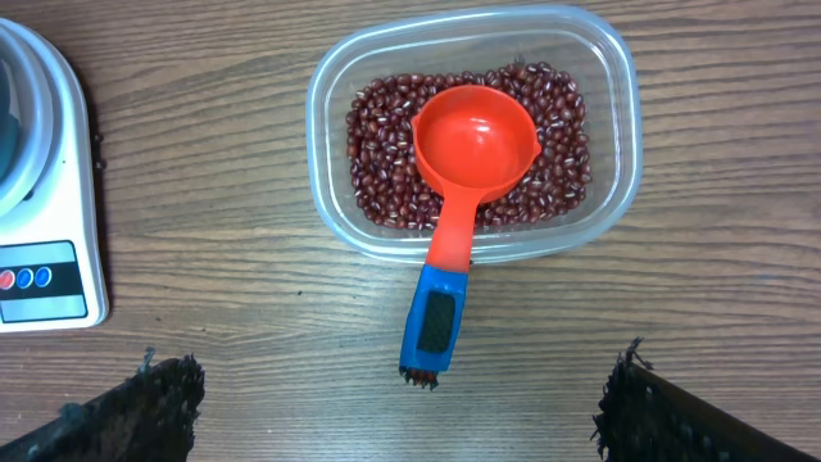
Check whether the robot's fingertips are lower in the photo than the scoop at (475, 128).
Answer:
Yes.
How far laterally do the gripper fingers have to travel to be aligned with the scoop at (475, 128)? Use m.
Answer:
For the scoop at (475, 128): 0.037 m to the right.
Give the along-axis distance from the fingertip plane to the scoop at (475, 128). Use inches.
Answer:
Around 6.5 in to go.
